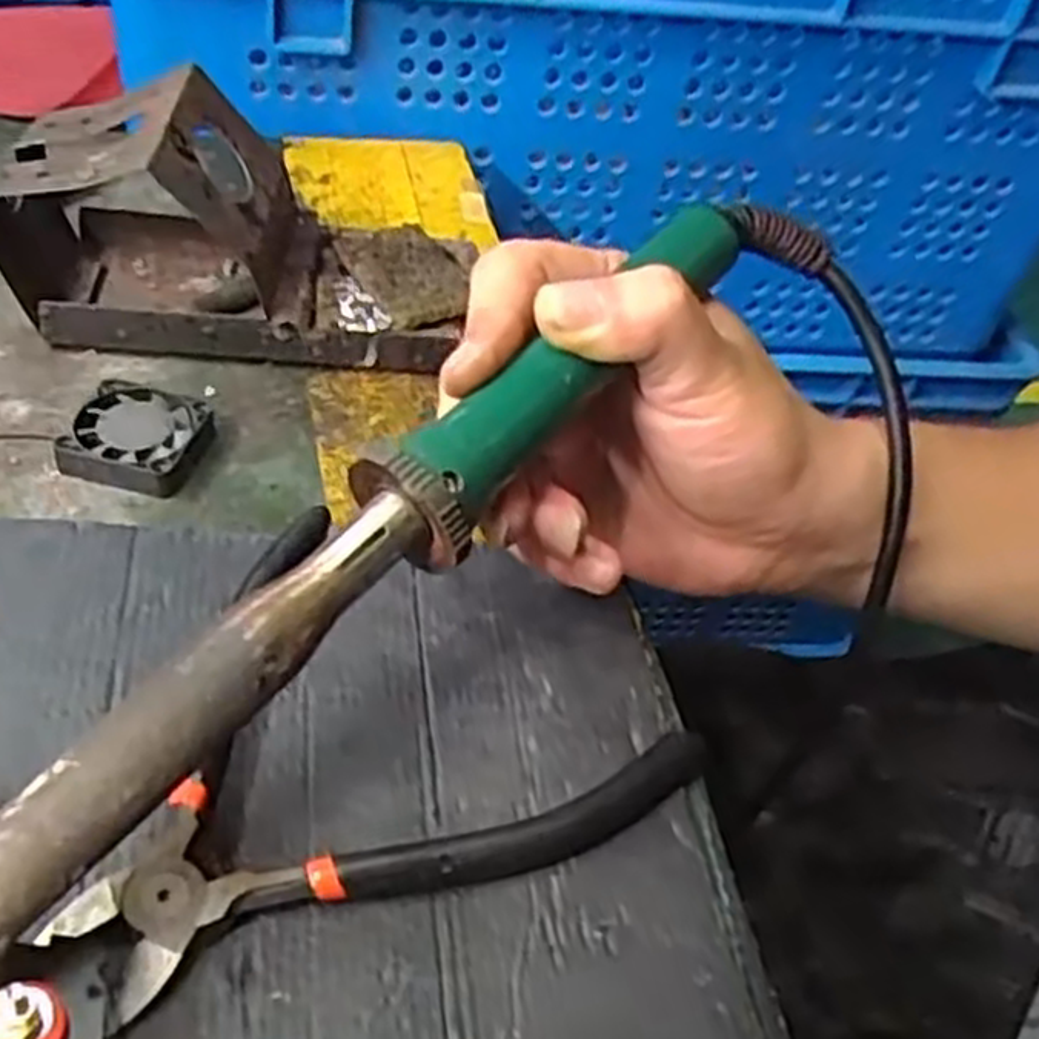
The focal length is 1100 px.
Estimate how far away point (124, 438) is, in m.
0.355
